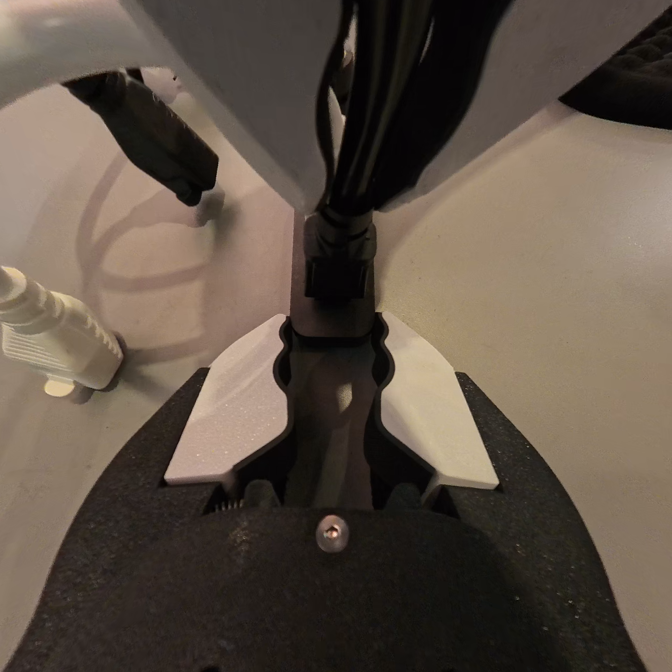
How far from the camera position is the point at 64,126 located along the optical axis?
17.7cm

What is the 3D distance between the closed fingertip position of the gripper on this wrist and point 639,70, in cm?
23.6

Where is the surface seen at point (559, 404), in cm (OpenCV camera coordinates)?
(11.0, 3.4, 13.9)

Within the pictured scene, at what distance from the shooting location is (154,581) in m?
0.043

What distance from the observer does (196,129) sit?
7.02 inches

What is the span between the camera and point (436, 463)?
65 millimetres

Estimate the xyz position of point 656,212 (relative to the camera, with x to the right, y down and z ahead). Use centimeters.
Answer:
(18.9, -7.3, 16.7)

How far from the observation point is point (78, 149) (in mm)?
173

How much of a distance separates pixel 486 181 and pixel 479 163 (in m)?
0.013

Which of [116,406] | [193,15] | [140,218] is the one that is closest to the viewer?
[193,15]

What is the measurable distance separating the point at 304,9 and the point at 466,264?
5.84 inches

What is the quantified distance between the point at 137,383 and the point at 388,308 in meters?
0.133

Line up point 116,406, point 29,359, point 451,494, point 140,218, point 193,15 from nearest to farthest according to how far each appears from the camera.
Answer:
point 193,15, point 451,494, point 29,359, point 116,406, point 140,218

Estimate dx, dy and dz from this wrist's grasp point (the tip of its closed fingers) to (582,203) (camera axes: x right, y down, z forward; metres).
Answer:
(0.148, -0.071, 0.024)

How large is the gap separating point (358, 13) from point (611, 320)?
0.606 ft

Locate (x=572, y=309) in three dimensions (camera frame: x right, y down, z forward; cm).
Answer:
(12.7, -1.4, 15.2)

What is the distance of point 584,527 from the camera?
5.4 cm

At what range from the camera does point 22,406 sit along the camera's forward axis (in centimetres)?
13.6

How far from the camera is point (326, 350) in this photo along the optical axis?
0.145 metres

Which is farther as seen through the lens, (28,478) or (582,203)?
(582,203)

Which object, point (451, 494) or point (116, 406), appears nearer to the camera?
point (451, 494)

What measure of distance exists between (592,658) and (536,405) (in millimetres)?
120

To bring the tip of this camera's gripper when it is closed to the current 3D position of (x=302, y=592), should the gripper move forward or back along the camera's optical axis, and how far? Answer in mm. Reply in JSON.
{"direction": "back", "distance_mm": 101}

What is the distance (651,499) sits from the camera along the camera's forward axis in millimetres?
129

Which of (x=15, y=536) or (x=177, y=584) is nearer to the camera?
(x=177, y=584)

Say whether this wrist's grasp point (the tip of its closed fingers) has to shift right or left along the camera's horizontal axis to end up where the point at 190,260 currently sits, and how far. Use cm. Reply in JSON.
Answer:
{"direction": "left", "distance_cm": 8.0}

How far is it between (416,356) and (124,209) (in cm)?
18.3
